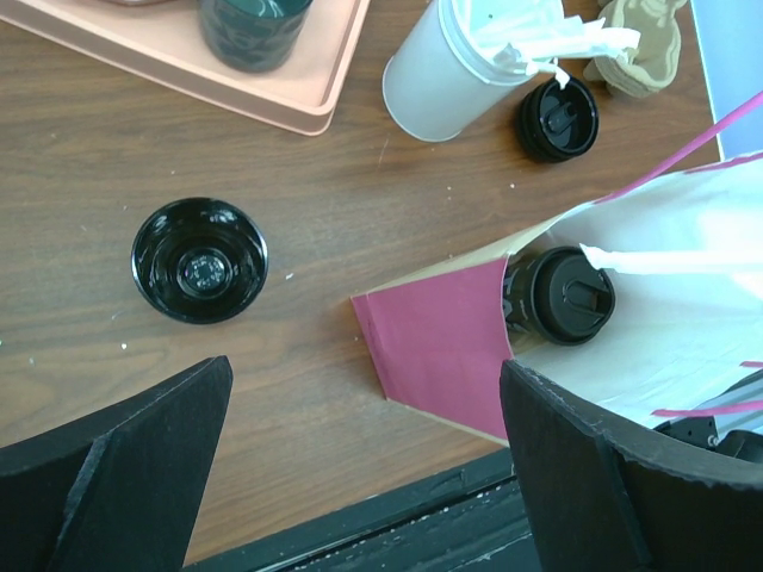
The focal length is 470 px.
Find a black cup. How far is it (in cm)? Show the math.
Position in the image: (557, 297)
Edges: (559, 248), (559, 343)
Apparent size = 343 − 248 = 95 px
Actual size ≈ 8.4 cm
Depth = focal length × actual size ÷ apparent size = 470 × 8.4 ÷ 95 = 41.6 cm
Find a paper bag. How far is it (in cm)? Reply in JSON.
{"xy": [680, 340], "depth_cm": 33.2}
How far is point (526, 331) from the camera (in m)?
0.428
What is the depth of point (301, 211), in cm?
44.7
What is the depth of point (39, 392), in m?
0.364
